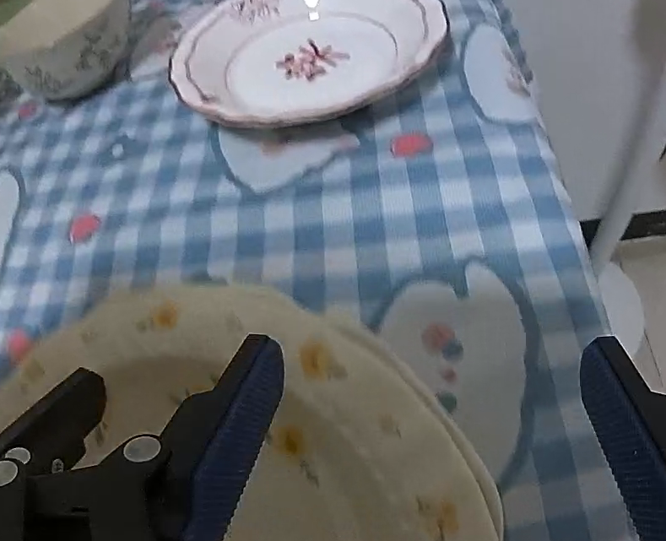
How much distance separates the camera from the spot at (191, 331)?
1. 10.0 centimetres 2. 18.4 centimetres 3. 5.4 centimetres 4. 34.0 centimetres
2. 18.4 centimetres

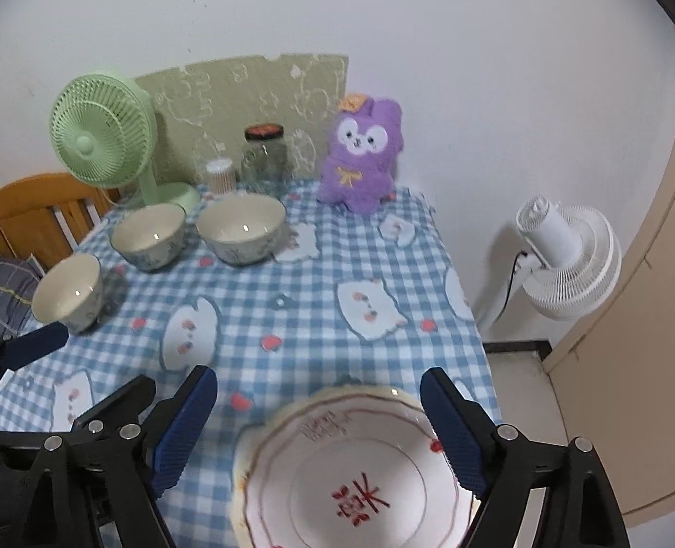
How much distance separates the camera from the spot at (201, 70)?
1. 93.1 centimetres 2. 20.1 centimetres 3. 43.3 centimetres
3. 43.3 centimetres

